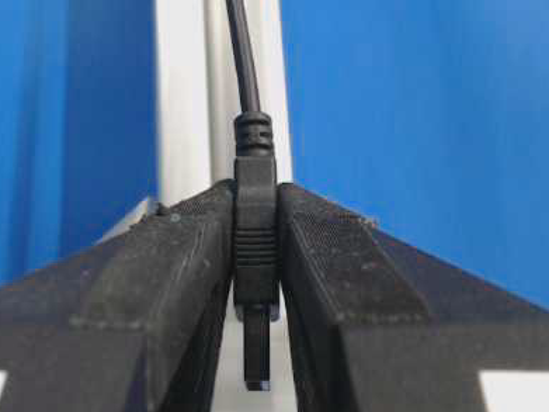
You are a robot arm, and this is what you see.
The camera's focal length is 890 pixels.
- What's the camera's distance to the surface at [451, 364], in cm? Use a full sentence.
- From where the picture was taken, the surface at [451, 364] is about 7.1 centimeters away.
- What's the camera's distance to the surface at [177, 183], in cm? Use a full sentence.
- From where the picture was taken, the surface at [177, 183] is about 18.6 centimeters away.
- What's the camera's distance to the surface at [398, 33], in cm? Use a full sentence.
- From where the picture was taken, the surface at [398, 33] is about 25.0 centimeters away.
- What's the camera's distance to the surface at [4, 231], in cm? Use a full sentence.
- From where the picture was taken, the surface at [4, 231] is about 20.4 centimeters away.
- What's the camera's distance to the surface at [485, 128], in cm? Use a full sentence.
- From where the picture was taken, the surface at [485, 128] is about 23.9 centimeters away.
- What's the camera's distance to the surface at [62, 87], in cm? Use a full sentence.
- From where the picture was taken, the surface at [62, 87] is about 22.1 centimeters away.
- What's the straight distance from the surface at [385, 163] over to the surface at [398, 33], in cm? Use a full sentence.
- Between the surface at [385, 163] and the surface at [398, 33], the distance is 4.3 centimeters.
